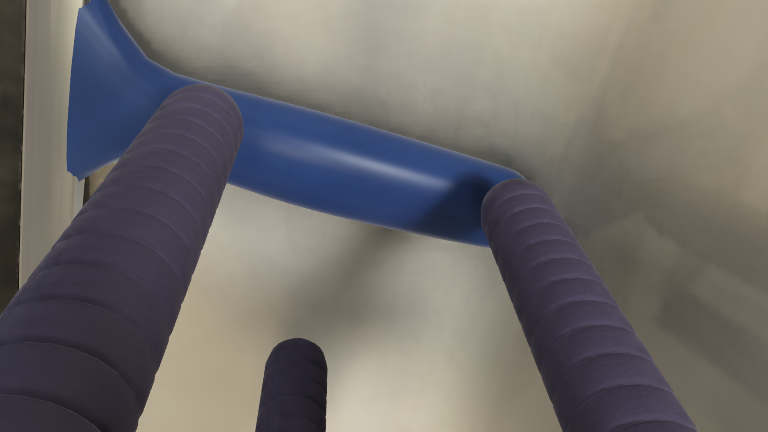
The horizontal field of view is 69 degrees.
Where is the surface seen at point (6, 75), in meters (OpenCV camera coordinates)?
(-0.091, -0.034, 0.135)

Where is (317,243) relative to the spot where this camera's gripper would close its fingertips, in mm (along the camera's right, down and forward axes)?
(-10, 5, 35)

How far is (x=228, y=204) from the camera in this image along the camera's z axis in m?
0.17

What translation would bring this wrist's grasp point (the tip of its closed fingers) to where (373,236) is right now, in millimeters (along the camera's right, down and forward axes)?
(7, 3, 36)

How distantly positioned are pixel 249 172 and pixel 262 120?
13mm

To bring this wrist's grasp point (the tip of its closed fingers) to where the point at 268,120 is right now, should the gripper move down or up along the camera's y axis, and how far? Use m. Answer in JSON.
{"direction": "up", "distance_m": 0.026}

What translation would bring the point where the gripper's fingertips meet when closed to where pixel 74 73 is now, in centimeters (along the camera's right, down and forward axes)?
(-6.1, -3.6, -1.0)

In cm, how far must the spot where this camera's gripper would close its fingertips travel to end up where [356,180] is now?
1.3

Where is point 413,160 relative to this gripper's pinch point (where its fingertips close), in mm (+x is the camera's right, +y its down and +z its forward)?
(18, -17, 3)

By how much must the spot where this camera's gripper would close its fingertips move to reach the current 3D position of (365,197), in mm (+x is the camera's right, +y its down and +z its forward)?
(6, -8, 4)

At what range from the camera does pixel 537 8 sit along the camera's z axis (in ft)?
0.46

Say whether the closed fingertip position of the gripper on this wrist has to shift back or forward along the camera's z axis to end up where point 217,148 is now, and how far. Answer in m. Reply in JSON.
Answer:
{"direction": "back", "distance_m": 0.044}

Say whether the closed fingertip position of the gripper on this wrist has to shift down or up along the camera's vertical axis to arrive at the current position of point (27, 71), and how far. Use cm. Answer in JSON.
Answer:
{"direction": "up", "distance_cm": 3.7}

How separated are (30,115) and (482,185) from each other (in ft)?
0.38

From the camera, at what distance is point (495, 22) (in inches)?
5.70

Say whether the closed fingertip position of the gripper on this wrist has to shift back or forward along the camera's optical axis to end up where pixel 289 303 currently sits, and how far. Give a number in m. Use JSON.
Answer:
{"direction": "forward", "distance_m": 0.046}

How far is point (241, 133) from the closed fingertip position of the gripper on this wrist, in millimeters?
38

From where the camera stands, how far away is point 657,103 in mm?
123

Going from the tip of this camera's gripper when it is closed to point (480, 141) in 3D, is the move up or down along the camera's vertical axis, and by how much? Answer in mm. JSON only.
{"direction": "up", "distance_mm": 25}
